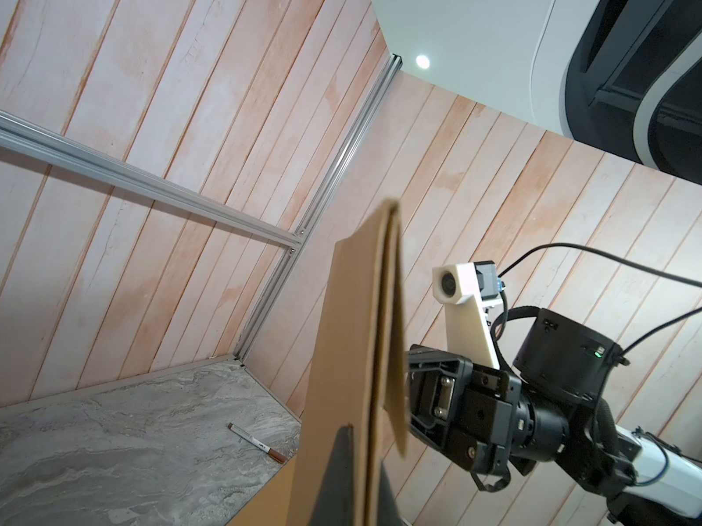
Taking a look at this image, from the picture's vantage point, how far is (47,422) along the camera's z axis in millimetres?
441

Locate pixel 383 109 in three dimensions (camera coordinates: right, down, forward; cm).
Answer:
(9.5, -42.1, 87.1)

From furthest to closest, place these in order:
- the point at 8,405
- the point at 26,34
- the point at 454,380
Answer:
the point at 8,405 > the point at 26,34 > the point at 454,380

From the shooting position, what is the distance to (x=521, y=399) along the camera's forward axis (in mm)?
233

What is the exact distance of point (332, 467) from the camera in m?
0.073

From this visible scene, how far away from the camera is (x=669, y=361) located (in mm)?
604

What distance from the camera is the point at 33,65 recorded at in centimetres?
33.6

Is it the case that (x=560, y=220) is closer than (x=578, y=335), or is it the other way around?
(x=578, y=335)

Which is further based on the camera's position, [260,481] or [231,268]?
[231,268]

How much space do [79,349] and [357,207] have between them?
66.8 centimetres

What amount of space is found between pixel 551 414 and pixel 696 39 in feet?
7.082

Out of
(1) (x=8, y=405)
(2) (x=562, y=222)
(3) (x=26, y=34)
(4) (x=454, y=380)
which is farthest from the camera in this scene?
(2) (x=562, y=222)

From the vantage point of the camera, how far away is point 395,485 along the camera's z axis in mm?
740

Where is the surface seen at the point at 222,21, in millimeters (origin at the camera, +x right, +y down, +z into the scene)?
(-205, -360, 478)

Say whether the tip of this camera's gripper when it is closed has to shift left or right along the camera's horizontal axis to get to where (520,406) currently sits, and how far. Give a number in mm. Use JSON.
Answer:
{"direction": "right", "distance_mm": 130}

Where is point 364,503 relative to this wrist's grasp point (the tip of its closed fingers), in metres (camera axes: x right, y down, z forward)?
(0.002, -0.003, -0.031)

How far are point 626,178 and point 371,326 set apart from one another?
876 mm

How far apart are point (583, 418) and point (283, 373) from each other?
75.9 cm

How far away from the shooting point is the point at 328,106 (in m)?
0.758

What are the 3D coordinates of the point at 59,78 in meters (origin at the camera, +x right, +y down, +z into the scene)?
(-0.347, -0.207, 0.358)

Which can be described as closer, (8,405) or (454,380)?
(454,380)

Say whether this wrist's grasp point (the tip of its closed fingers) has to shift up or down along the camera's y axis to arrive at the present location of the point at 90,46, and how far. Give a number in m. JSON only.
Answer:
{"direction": "up", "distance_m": 0.302}

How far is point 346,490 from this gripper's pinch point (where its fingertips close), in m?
0.028

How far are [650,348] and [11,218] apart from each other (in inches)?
43.82

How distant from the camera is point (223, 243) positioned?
684 millimetres

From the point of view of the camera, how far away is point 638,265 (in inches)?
25.08

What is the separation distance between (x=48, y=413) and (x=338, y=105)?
816 millimetres
